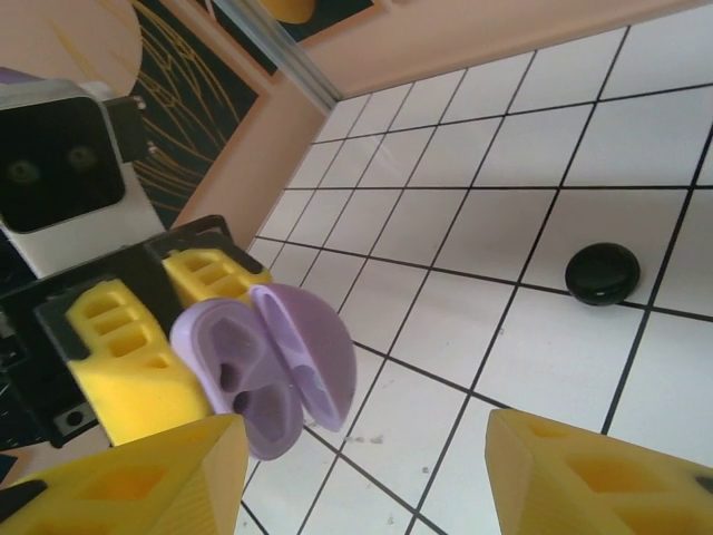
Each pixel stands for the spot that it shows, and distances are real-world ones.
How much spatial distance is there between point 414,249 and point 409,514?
0.258m

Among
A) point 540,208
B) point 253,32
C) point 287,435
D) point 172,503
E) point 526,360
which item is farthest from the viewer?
point 253,32

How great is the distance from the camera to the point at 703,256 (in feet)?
0.955

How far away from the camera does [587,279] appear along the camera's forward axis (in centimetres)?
31.7

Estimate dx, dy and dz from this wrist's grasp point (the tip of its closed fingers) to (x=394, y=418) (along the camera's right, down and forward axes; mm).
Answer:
(32, 95, 295)

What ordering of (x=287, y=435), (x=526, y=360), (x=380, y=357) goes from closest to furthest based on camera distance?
(x=287, y=435) < (x=526, y=360) < (x=380, y=357)

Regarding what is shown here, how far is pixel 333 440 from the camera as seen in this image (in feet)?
1.379

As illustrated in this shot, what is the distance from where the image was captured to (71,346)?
12.6 centimetres

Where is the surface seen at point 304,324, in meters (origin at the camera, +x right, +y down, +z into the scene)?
(-0.014, 0.014, 0.117)

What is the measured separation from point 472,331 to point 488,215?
12.4cm

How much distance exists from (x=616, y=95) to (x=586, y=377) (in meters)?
0.272

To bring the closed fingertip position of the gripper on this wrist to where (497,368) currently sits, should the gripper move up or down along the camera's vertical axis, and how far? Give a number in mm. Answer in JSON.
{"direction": "down", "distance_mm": 42}

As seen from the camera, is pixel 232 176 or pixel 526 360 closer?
pixel 526 360

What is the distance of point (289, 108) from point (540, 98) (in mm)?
511

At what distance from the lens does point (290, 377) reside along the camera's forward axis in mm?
120

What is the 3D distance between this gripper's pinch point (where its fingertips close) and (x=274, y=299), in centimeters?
4.5

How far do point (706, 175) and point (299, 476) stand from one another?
42.5 cm

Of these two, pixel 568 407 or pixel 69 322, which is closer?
pixel 69 322

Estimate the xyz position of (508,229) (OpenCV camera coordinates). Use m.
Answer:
(0.143, -0.040, 0.411)

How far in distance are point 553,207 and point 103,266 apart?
35.7 cm

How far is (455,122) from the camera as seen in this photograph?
0.549 metres

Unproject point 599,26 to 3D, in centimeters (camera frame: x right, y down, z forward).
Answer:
(26.2, -26.4, 46.7)

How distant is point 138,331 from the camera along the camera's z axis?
0.132m

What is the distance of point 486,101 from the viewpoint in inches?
20.82

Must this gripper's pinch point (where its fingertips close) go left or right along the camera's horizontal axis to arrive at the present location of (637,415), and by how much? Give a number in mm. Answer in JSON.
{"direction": "right", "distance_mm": 173}

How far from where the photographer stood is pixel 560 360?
0.318m

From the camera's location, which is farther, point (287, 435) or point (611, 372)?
point (611, 372)
